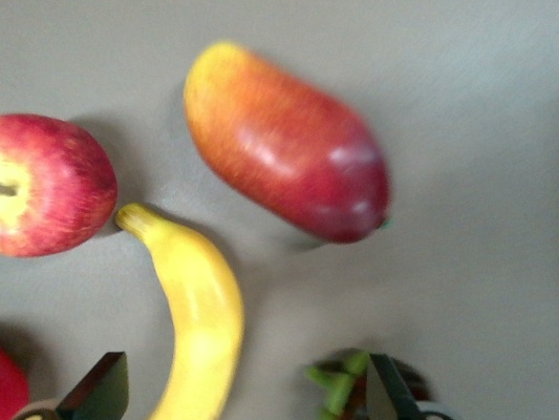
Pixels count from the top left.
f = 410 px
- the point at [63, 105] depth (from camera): 23.3 cm.
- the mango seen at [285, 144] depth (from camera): 18.2 cm.
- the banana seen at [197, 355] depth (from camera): 21.0 cm.
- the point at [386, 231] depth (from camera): 24.3 cm.
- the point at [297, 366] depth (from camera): 25.1 cm.
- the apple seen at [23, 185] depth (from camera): 17.5 cm.
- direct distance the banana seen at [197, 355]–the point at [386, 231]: 12.8 cm.
